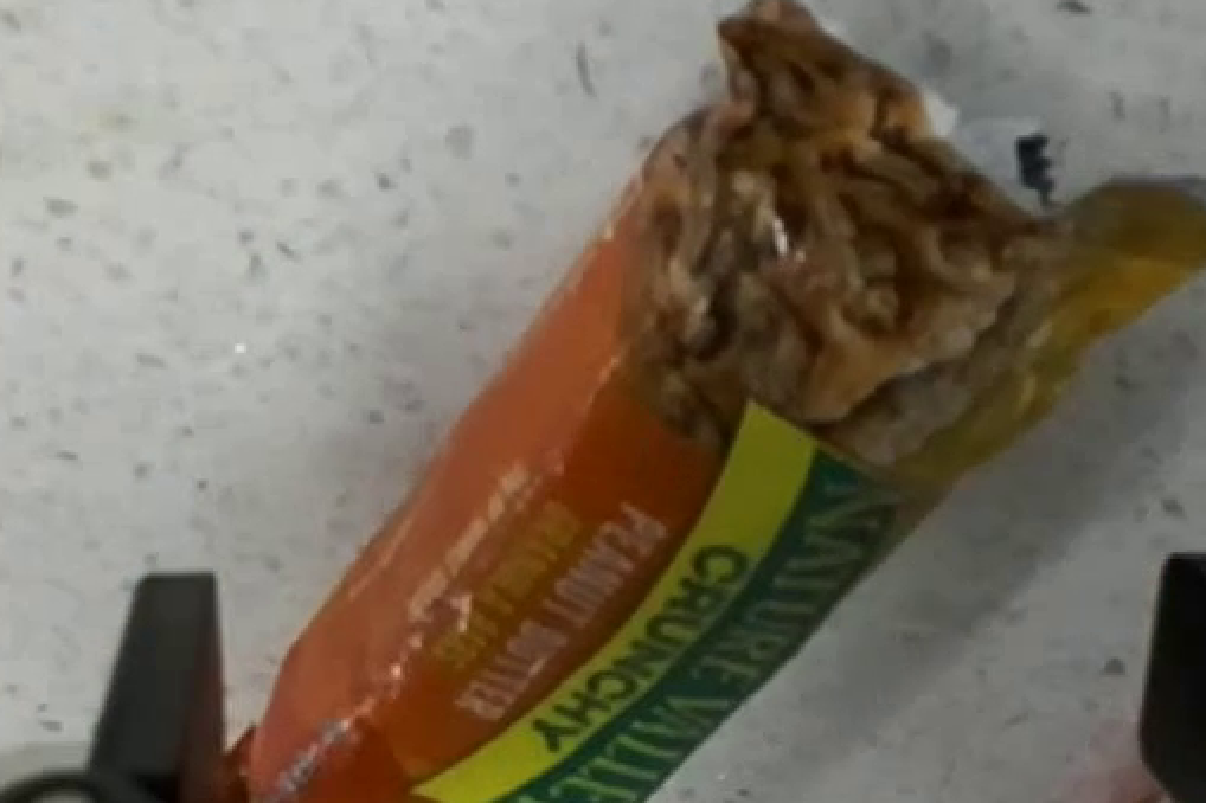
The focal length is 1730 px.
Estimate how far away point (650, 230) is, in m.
0.16
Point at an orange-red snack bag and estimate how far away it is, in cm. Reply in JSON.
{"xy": [813, 330], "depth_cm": 15.5}
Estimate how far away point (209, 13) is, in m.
0.17
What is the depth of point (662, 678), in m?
0.18
